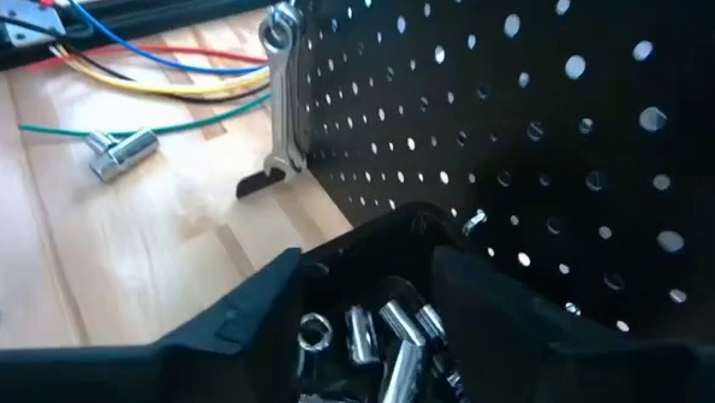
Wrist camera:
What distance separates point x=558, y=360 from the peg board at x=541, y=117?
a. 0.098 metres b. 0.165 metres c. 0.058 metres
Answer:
a.
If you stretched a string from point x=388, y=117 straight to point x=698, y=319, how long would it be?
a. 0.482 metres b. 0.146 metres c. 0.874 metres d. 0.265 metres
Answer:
b.
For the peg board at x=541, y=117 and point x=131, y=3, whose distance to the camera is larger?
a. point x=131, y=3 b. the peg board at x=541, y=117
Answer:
a.
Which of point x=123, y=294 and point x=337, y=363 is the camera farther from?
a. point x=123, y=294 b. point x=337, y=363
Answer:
a.
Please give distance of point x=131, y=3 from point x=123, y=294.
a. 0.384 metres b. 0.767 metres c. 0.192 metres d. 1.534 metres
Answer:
a.
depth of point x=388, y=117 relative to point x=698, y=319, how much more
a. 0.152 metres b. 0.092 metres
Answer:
b.
